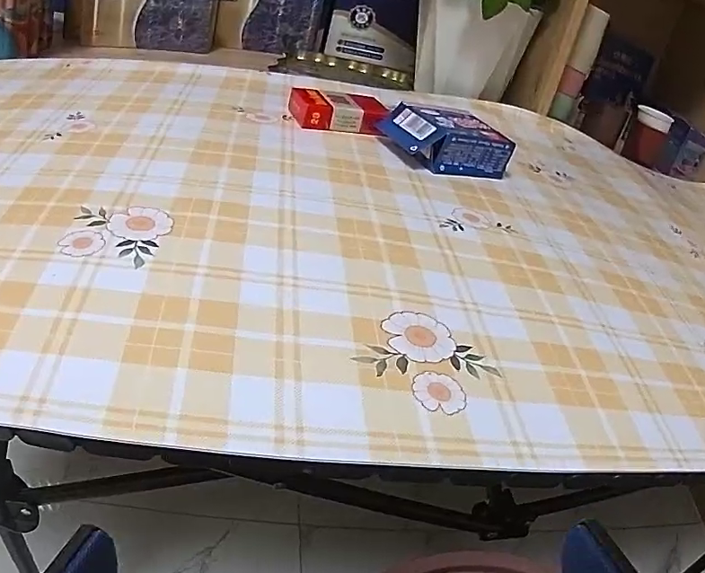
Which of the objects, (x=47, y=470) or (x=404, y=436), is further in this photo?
(x=47, y=470)

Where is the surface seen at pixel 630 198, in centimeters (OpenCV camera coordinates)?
(33.3, -11.5, 60.3)

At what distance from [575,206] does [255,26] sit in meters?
0.597

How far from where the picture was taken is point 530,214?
0.456 meters

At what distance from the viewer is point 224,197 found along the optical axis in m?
0.353

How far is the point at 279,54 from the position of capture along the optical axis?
0.857m

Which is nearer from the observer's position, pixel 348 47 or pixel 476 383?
pixel 476 383

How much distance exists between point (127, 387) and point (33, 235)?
0.133 metres

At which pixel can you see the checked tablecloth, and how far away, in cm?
(248, 271), 29.1 cm

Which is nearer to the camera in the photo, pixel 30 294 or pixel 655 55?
pixel 30 294

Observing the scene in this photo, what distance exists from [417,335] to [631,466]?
0.130 meters

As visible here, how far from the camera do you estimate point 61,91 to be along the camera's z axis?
47.9 cm

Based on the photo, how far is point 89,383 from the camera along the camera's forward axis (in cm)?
20.4

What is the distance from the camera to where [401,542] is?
2.324ft

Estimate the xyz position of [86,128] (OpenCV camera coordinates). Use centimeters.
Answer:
(-21.7, -13.7, 40.9)

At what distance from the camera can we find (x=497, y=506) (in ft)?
1.368

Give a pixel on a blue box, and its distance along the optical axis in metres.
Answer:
(446, 136), 0.454 metres

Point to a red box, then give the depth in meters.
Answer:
(339, 108), 0.491 meters

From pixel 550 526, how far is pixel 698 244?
49.2cm

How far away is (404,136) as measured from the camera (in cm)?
47.3
